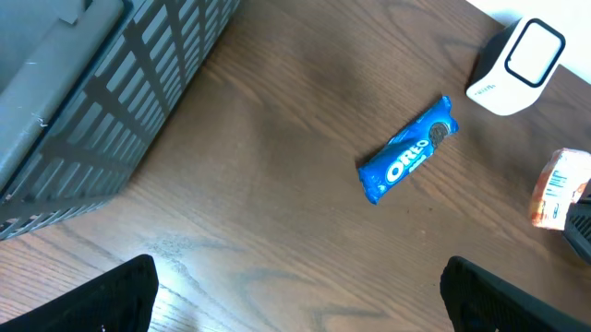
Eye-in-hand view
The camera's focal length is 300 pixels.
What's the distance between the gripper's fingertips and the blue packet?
~360 mm
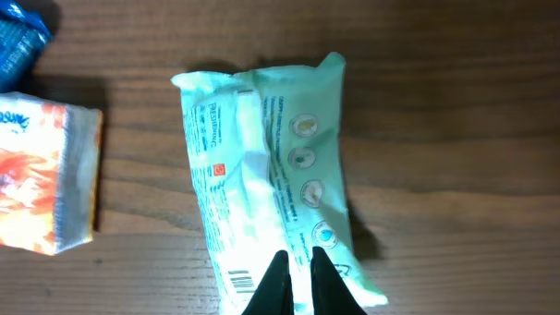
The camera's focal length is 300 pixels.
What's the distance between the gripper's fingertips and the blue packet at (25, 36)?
~177 mm
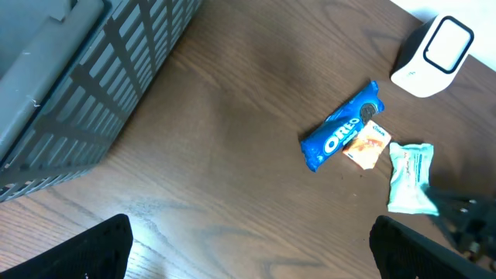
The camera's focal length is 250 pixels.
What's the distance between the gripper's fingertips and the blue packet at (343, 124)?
~357 mm
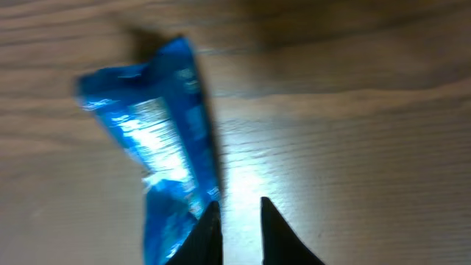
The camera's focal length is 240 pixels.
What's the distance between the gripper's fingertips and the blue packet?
~69 mm
